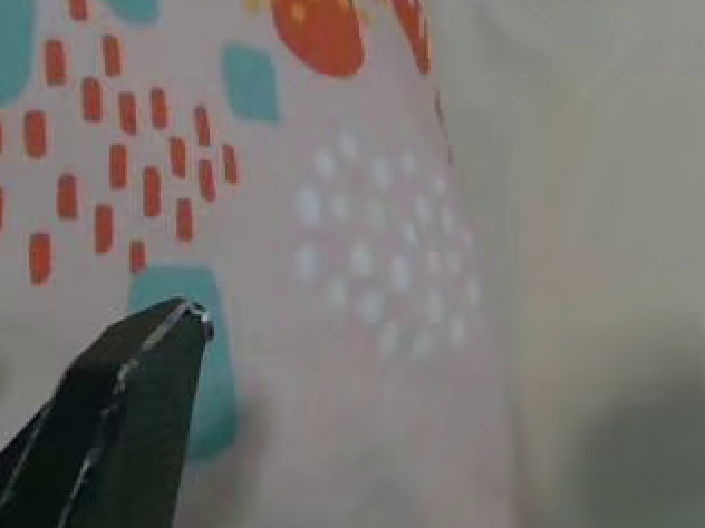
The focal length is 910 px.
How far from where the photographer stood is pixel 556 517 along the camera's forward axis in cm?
31.4

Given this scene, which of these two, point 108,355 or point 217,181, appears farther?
point 217,181

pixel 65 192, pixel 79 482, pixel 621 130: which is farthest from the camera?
pixel 621 130

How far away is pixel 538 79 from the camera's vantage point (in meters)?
0.360

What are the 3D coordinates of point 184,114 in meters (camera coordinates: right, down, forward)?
(-0.029, -0.026, 0.160)

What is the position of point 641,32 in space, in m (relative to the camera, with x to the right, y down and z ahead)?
(0.125, -0.101, 0.380)

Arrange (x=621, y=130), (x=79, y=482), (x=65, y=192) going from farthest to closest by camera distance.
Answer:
(x=621, y=130), (x=65, y=192), (x=79, y=482)

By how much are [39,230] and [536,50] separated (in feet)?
0.874

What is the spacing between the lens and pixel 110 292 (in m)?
0.146

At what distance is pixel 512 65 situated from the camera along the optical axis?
359 mm

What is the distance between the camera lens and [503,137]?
360 mm

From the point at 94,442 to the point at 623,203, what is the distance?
1.004ft

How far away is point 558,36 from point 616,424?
0.522 feet

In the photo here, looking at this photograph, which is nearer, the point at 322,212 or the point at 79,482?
the point at 79,482

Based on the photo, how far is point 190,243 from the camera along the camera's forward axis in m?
0.156

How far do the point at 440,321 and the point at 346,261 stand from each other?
0.119ft

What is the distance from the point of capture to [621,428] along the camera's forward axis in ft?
1.069

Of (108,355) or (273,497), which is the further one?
(273,497)

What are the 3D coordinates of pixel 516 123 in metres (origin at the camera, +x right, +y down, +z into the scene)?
(0.066, -0.057, 0.359)

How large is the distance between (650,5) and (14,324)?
33.2 centimetres

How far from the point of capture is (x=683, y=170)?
0.366 metres

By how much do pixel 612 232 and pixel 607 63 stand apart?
7.5 centimetres

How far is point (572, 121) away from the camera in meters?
0.359
